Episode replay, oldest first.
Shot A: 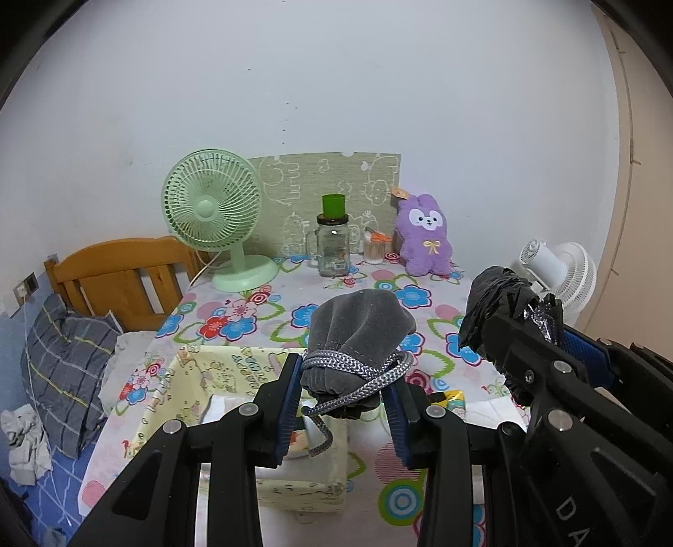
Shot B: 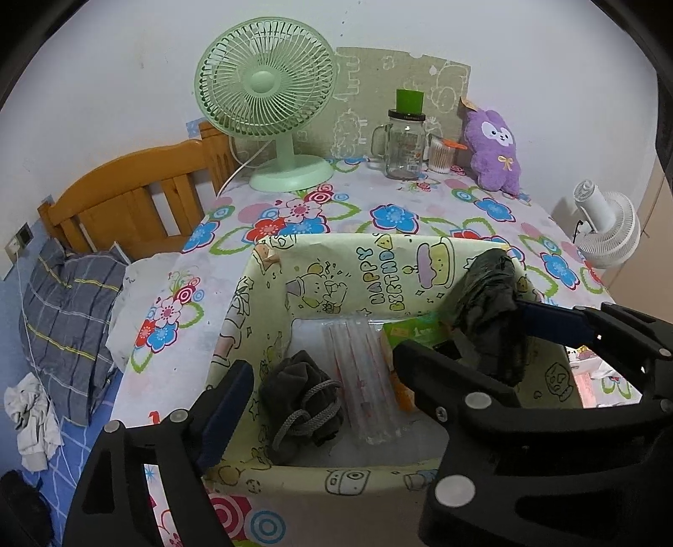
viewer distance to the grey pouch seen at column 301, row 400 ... 138 millimetres
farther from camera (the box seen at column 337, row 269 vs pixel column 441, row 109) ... pixel column 441, row 109
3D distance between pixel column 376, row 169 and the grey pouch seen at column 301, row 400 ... 503 millimetres
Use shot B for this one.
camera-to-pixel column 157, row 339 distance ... 229 millimetres
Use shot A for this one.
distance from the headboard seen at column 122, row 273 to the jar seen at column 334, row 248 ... 753 millimetres
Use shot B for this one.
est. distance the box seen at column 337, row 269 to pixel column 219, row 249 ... 223 millimetres
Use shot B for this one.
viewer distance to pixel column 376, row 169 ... 528 millimetres
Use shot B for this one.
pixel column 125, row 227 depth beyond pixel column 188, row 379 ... 429 millimetres
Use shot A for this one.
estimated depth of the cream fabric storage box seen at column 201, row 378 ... 277 millimetres
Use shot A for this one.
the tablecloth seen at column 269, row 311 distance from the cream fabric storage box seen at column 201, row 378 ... 230 millimetres
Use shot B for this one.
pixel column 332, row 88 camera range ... 329 millimetres
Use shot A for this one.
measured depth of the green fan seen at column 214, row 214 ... 439 millimetres
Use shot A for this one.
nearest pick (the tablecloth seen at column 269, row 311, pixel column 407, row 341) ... pixel column 407, row 341
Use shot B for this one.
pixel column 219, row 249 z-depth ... 337 millimetres
